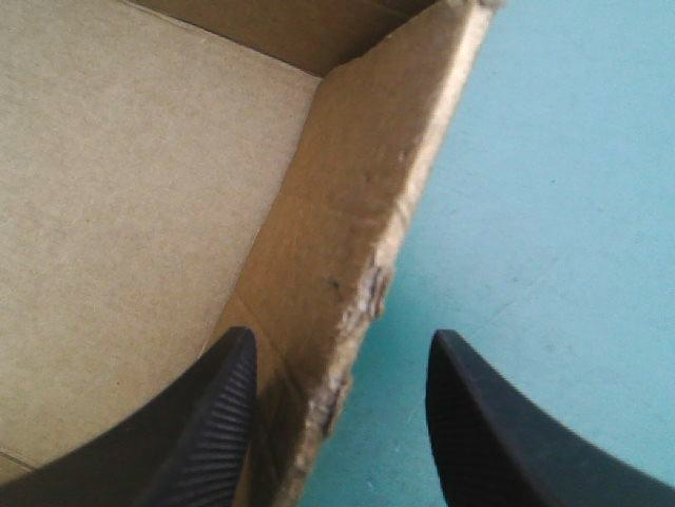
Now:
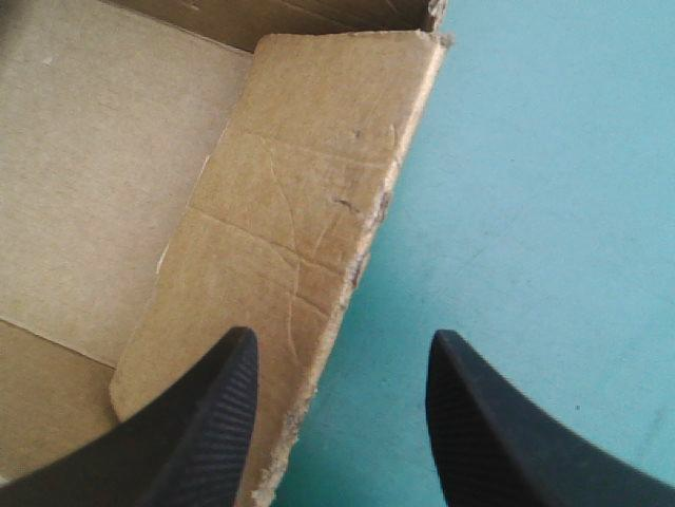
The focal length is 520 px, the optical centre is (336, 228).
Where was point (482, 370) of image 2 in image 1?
on the gripper
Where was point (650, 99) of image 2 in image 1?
out of view
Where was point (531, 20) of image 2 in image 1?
out of view
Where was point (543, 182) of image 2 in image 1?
[589, 217]
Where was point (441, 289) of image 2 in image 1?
hidden
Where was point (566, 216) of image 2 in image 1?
[618, 262]
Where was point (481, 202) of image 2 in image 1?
[507, 241]
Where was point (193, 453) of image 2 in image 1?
on the gripper
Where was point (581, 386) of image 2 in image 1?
hidden
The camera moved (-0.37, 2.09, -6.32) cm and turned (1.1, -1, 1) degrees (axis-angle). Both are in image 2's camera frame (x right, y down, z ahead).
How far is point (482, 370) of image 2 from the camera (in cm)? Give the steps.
Match in image 1: it moves with the camera, so can't triangulate
Estimated depth: about 9.8 cm
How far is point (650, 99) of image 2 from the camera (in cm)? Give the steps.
Match in image 1: out of view, so can't triangulate
Estimated depth: about 26.5 cm
